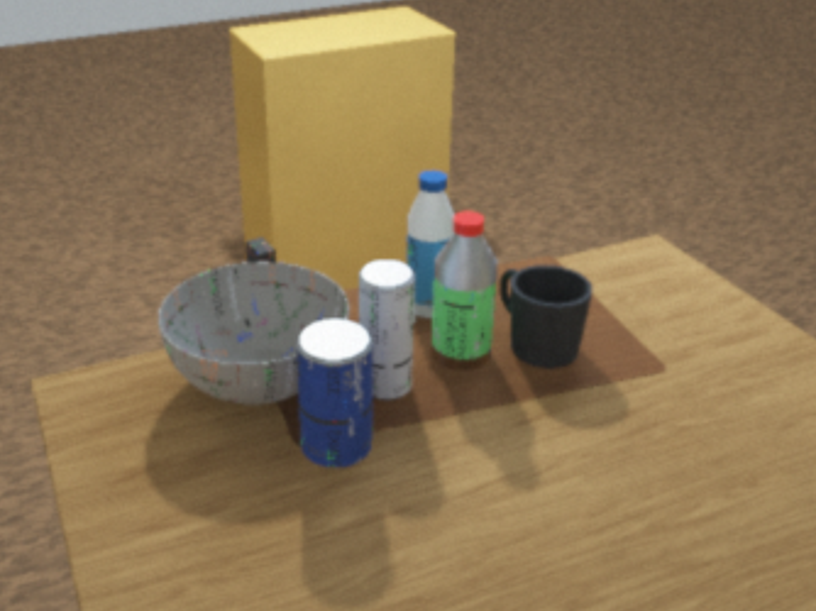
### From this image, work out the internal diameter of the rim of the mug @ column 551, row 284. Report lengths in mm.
~74 mm

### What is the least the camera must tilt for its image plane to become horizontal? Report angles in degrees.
~58°

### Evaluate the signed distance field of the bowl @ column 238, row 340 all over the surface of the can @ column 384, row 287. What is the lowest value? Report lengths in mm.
~10 mm

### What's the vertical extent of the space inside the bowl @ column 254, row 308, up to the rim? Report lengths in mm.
~81 mm

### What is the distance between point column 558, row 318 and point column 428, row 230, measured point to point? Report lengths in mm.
~169 mm

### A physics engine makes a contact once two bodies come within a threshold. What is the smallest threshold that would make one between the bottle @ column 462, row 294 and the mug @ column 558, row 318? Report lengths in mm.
~17 mm

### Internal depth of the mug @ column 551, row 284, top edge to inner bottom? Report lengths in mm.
~73 mm

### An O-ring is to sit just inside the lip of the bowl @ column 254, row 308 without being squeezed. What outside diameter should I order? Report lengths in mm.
~184 mm

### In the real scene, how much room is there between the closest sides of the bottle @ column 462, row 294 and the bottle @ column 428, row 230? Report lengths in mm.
~44 mm

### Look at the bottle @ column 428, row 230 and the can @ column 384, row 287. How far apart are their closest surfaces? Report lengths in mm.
~112 mm

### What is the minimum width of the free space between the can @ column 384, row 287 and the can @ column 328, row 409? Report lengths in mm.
~45 mm

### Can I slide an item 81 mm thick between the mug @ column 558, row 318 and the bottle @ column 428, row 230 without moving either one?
No

